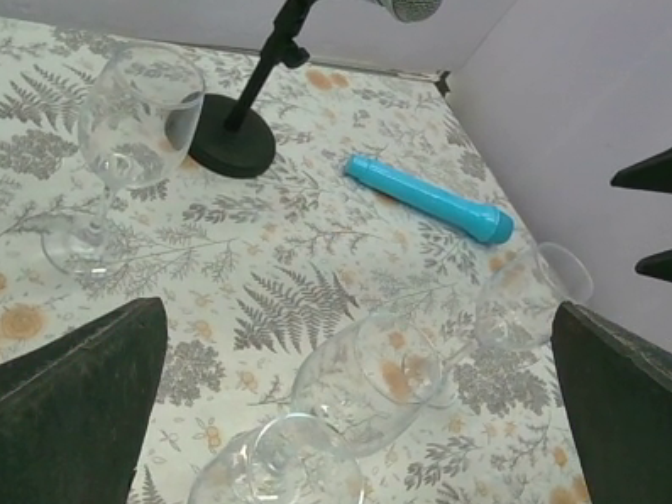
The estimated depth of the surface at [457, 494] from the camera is 61.0 cm.
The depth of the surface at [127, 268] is 57.9 cm.
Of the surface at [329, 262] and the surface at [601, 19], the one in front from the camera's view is the surface at [329, 262].
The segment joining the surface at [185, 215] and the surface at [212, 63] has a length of 25.7 cm.
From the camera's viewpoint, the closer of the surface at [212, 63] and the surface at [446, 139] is the surface at [212, 63].
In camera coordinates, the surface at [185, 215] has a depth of 64.5 cm.
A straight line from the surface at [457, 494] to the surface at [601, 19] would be 67.4 cm long.
